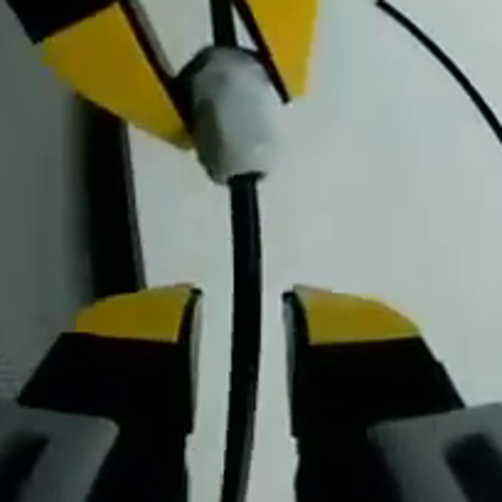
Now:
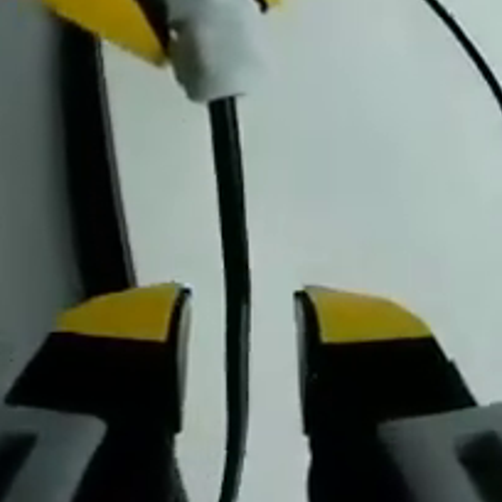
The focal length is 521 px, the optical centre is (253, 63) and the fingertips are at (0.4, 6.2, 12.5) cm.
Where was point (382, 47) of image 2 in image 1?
[398, 108]
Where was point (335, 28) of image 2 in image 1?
[353, 90]
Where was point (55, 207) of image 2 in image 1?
[75, 248]
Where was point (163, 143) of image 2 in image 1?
[180, 193]
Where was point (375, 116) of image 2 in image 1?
[389, 175]
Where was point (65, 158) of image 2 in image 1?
[87, 199]
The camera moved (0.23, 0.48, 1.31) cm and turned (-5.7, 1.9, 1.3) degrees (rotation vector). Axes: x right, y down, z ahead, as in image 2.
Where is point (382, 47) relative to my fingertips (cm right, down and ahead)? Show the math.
In image 1: (398, 108)
Lens distortion: small
Without the rotation = (398, 108) rotated by (5.7, -1.9, -1.3) degrees = (379, 53)
Parallax in y = 53 - 47 = 6 px, too small to triangulate
Estimated depth ≈ 36.1 cm
Right of the camera ≈ 9.1 cm
Down from the camera ≈ -1.1 cm
Offset = (right, down, depth) - fingertips = (9.1, -1.1, 36.1) - (0.4, 6.2, 12.5) = (8.7, -7.3, 23.6) cm
Between the fingers? no
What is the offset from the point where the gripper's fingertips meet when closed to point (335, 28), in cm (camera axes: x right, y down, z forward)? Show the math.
In image 1: (353, 90)
Lens distortion: small
Without the rotation = (353, 90) rotated by (5.7, -1.9, -1.3) degrees = (335, 36)
Parallax in y = 36 - 28 = 8 px, too small to triangulate
Estimated depth ≈ 35.3 cm
Right of the camera = (x - centre x) × depth / focal length = (335 - 253) × 35.3 / 521 = 5.6 cm
Down from the camera = (y - centre y) × depth / focal length = (28 - 63) × 35.3 / 521 = -2.4 cm
Offset = (right, down, depth) - fingertips = (5.6, -2.4, 35.3) - (0.4, 6.2, 12.5) = (5.2, -8.6, 22.8) cm
Between the fingers? no
